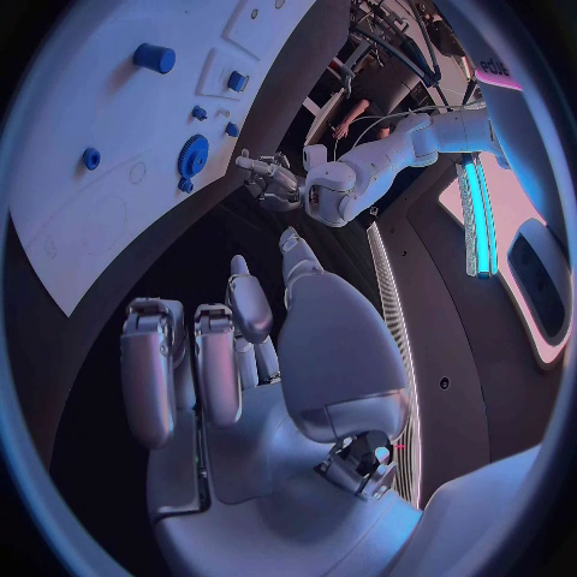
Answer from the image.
- Please report the distance between the lens and the gear. Report lengths in m.
- 0.194 meters
- Tell me the distance from the viewpoint to the surface at 173,165. Report lengths in m.
- 0.184 meters
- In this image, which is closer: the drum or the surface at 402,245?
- not in the image
